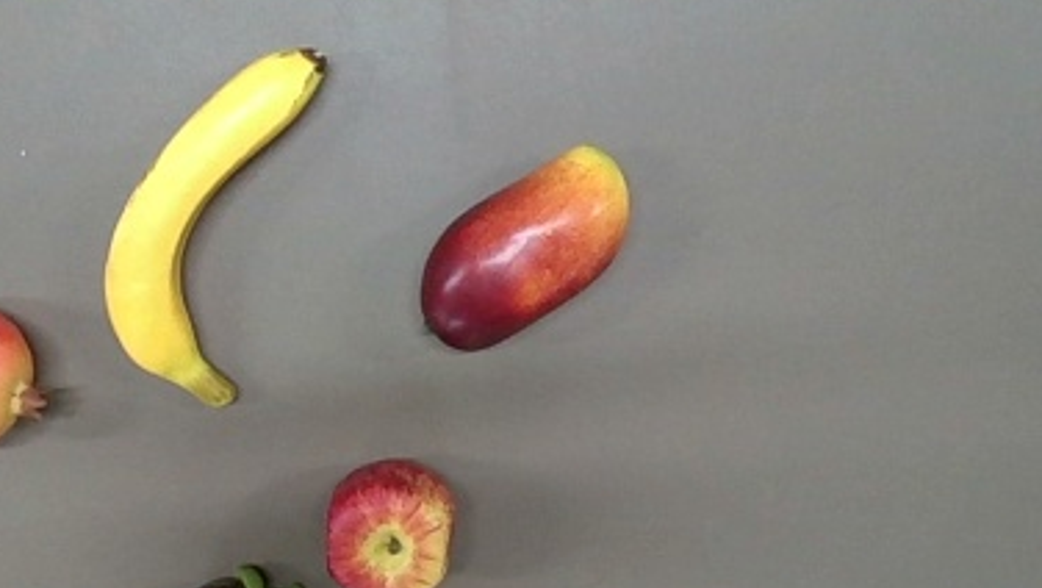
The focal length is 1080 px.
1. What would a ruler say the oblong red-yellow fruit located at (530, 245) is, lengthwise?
11.6cm
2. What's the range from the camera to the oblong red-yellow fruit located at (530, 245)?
50.9cm
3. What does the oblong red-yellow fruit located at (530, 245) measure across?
6.2cm
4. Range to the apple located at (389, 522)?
52.7cm
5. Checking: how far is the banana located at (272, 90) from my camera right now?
52.0cm
